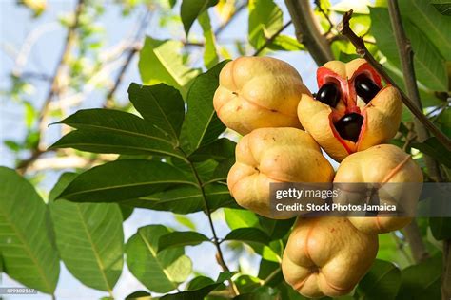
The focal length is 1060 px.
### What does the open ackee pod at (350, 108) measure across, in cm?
7.6

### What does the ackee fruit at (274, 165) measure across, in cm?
7.1

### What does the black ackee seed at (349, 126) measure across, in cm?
2.0

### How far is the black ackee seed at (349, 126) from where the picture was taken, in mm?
780

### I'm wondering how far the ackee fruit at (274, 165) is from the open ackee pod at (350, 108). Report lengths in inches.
3.6

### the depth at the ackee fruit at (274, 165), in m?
0.745

